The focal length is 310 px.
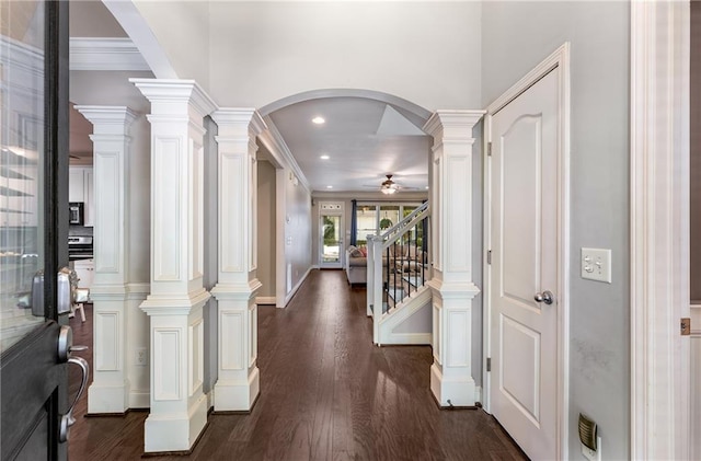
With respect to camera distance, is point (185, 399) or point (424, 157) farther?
point (424, 157)

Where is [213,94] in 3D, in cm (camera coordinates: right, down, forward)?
(-98, -97, 223)

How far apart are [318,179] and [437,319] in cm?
620

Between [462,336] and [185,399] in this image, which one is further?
[462,336]

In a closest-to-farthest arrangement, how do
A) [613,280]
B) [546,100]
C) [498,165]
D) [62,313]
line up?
[62,313] < [613,280] < [546,100] < [498,165]

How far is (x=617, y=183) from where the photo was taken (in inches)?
48.8

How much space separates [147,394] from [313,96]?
2499mm

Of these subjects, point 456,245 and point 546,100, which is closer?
point 546,100

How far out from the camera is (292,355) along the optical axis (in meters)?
3.25

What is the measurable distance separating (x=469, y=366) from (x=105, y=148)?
3.02m

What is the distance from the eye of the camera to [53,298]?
749 mm

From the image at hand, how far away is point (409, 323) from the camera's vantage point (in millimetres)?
3547

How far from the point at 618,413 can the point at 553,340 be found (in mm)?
384

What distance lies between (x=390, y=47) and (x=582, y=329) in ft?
6.95

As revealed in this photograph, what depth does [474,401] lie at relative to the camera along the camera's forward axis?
2.29 m

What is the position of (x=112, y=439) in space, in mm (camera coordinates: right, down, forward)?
(-1497, 1314, 1966)

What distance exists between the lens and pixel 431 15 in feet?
7.48

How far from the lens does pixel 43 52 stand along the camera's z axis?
714 millimetres

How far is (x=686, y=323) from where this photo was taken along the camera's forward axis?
1.12 meters

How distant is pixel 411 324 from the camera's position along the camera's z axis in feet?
11.6

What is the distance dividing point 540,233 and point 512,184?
41 centimetres

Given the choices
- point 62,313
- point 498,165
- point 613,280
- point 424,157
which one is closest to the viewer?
point 62,313

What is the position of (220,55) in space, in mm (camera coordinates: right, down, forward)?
(-926, -1250, 2232)
